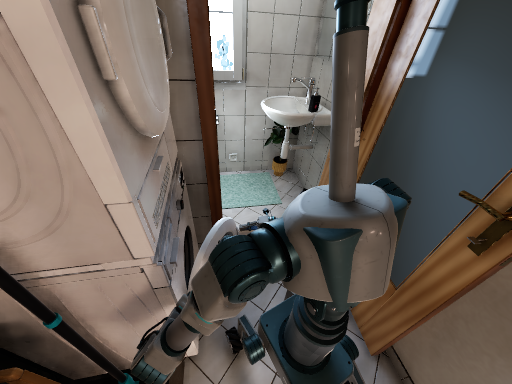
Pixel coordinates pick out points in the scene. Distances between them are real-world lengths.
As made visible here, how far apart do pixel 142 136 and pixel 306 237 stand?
43.9cm

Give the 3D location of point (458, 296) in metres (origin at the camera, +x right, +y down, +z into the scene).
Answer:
(0.657, 0.339, 0.673)

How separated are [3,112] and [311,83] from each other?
165.6 cm

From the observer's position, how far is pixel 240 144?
2180mm

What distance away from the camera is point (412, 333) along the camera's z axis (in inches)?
37.33

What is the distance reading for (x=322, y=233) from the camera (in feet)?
1.151

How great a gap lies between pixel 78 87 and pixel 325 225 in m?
0.421

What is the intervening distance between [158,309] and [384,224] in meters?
0.721

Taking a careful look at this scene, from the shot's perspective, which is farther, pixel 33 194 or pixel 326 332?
pixel 326 332

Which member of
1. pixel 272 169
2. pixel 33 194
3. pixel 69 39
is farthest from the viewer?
pixel 272 169

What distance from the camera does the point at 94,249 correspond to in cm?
46.7

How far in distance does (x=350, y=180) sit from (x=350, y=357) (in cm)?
81.1

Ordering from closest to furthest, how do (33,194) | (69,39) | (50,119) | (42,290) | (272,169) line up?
(69,39) → (50,119) → (33,194) → (42,290) → (272,169)

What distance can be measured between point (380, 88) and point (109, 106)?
1.057 meters

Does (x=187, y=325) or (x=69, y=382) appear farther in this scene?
(x=69, y=382)

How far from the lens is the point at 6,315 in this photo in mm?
558

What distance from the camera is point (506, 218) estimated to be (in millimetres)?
505

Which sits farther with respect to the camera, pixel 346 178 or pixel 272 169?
pixel 272 169

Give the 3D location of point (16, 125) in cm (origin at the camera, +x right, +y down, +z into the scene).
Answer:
(-33.8, -9.4, 29.2)

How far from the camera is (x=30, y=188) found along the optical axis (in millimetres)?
352

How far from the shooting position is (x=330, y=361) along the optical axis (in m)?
0.741

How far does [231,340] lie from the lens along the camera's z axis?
1.020m

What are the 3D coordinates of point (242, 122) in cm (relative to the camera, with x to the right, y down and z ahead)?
(-13.3, -68.4, 203.9)
